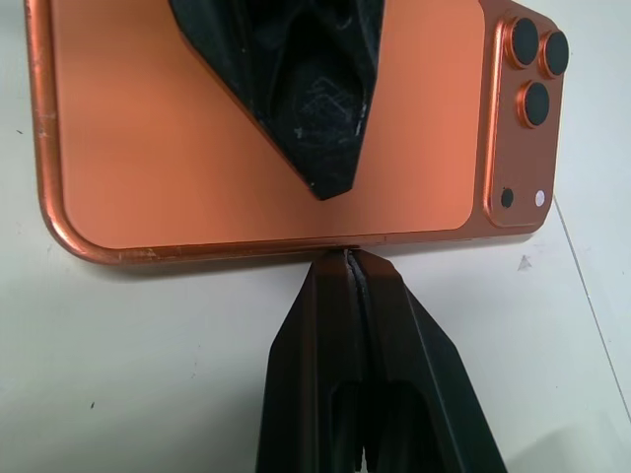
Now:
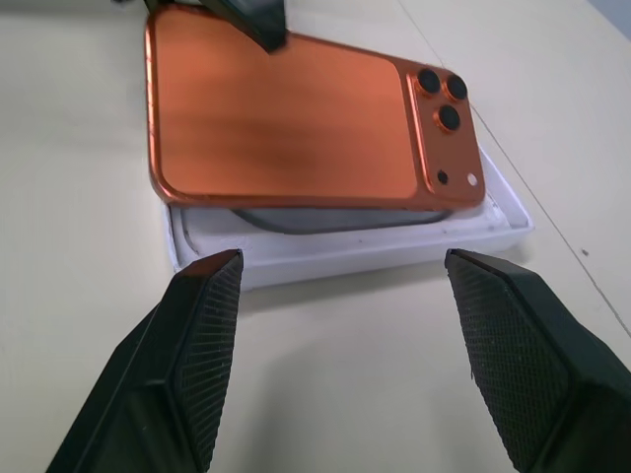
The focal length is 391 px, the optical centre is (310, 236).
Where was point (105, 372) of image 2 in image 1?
on the gripper
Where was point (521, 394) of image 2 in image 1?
on the gripper
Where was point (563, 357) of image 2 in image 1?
on the gripper
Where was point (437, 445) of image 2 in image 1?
out of view
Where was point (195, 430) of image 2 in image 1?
on the gripper
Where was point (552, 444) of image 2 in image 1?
on the gripper
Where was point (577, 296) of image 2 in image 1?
out of view
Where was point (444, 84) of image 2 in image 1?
moved
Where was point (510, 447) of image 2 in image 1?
on the gripper
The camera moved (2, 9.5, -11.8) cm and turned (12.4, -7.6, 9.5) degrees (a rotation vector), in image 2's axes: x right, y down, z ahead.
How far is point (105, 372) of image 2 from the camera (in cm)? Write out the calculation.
Match in image 1: it moves with the camera, so can't triangulate
Depth ≈ 6.0 cm
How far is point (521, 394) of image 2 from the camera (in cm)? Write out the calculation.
Match in image 1: it moves with the camera, so can't triangulate
Depth ≈ 6.8 cm
